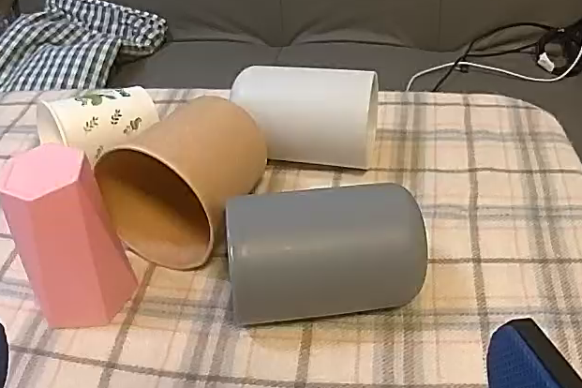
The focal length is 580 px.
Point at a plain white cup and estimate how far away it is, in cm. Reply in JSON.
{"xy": [307, 117], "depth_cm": 39.4}
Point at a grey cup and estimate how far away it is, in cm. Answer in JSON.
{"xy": [326, 253], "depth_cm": 28.0}
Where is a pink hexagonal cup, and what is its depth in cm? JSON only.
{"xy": [64, 239], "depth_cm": 28.9}
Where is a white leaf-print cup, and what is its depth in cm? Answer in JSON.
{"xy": [97, 117], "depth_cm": 40.8}
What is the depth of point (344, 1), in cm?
100.7
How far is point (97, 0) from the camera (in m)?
1.108
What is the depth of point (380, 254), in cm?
28.1
